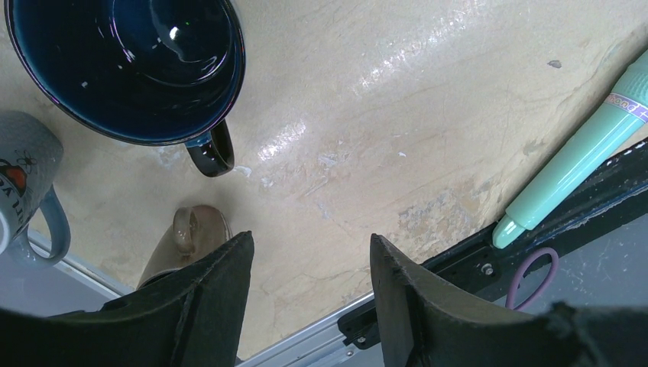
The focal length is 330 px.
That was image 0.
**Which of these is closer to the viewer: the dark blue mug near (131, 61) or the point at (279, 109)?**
The dark blue mug near (131, 61)

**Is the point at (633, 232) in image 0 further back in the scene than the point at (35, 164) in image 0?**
Yes

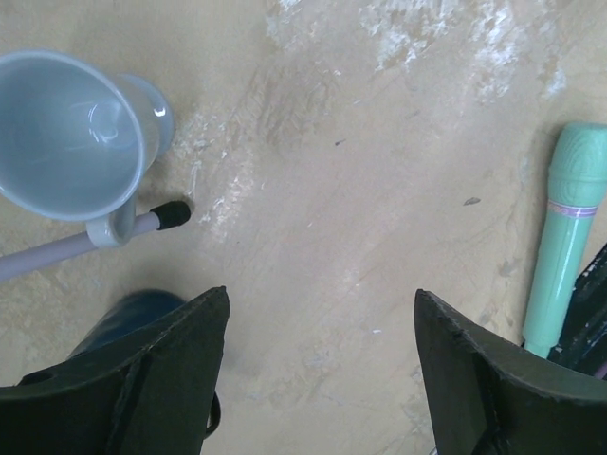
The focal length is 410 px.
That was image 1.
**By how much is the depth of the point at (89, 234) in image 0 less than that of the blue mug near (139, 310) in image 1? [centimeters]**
5.0 cm

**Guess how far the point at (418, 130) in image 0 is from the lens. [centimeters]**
Approximately 28.2 cm

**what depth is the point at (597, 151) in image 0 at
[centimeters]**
Approximately 29.0 cm

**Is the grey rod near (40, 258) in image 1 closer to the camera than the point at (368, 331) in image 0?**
Yes

